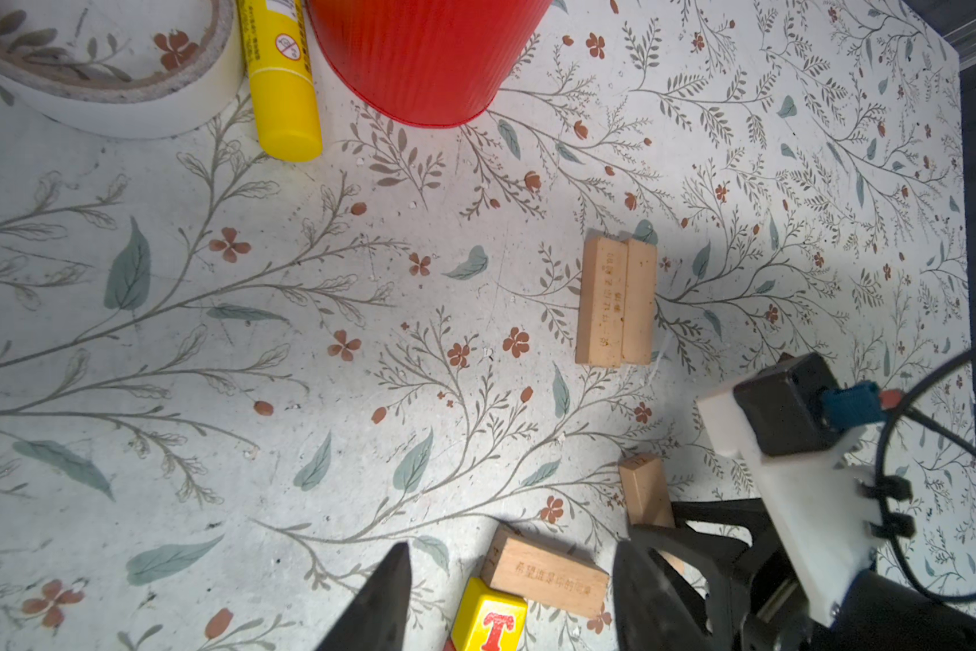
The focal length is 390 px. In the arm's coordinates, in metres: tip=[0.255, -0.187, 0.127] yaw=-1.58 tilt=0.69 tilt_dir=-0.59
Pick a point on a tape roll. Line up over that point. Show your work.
Tape roll: at (109, 101)
Spot straight below the gripper: (412, 472)
Gap right in the image ≈ -0.115 m
Gap up in the image ≈ 0.137 m
Image right, in the arm's axes = (cos(yaw), sin(yaw)) = (cos(-1.58), sin(-1.58)) = (-0.009, -1.000)
Image up, in the arm's axes = (-sin(yaw), cos(yaw)) = (1.000, -0.009)
Move = gap right × image right + gap up × image up = -0.115 × (-0.009, -1.000) + 0.137 × (1.000, -0.009) = (0.138, 0.114) m
Goal = tip + move = (0.255, -0.187) + (0.138, 0.114) = (0.393, -0.073) m
Length of the move = √(0.138² + 0.114²) = 0.179 m
Already lined up (within 0.02 m)? 0.179 ≥ 0.02, so no
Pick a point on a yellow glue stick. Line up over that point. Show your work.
Yellow glue stick: at (281, 78)
Spot straight below the gripper: (412, 472)
Gap right in the image ≈ -0.063 m
Gap up in the image ≈ 0.161 m
Image right, in the arm's axes = (cos(yaw), sin(yaw)) = (cos(-1.58), sin(-1.58)) = (-0.009, -1.000)
Image up, in the arm's axes = (-sin(yaw), cos(yaw)) = (1.000, -0.009)
Move = gap right × image right + gap up × image up = -0.063 × (-0.009, -1.000) + 0.161 × (1.000, -0.009) = (0.162, 0.062) m
Goal = tip + move = (0.255, -0.187) + (0.162, 0.062) = (0.417, -0.125) m
Length of the move = √(0.162² + 0.062²) = 0.173 m
Already lined up (within 0.02 m)? 0.173 ≥ 0.02, so no
